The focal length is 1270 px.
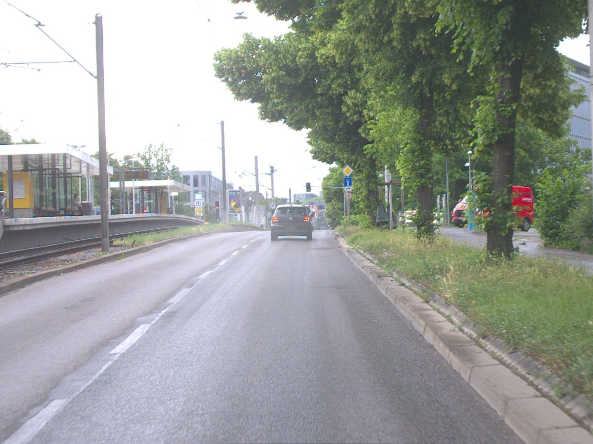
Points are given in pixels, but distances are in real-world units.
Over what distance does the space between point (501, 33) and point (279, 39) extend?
3228cm

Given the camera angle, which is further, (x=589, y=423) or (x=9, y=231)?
(x=9, y=231)

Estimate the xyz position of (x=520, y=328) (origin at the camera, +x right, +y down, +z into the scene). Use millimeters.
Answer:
(2062, 974, 11685)

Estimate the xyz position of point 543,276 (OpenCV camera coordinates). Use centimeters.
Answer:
(338, 75, 1740)

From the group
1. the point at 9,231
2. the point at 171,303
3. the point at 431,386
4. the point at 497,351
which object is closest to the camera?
the point at 431,386

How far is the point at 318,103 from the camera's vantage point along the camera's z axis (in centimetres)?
5015

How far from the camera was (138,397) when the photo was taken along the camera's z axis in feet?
33.0

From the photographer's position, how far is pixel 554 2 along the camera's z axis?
19093 millimetres

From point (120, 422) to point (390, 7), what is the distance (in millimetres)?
20269

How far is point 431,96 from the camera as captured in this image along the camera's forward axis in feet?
100

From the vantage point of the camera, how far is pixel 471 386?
10.6 meters

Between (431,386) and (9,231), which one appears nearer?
(431,386)

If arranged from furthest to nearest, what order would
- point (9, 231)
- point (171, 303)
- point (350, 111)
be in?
point (350, 111) → point (9, 231) → point (171, 303)

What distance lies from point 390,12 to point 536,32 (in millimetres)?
9415

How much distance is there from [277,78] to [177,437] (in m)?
41.8

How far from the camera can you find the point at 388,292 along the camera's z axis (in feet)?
67.6

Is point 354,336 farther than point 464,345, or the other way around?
point 354,336

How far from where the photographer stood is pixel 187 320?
652 inches

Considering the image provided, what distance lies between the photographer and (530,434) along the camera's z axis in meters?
7.96

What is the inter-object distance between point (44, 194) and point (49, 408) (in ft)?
156

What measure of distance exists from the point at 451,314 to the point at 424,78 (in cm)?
1475

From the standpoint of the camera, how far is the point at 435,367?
11.8 meters

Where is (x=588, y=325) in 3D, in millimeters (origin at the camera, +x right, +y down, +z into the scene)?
(2597, 918, 11275)
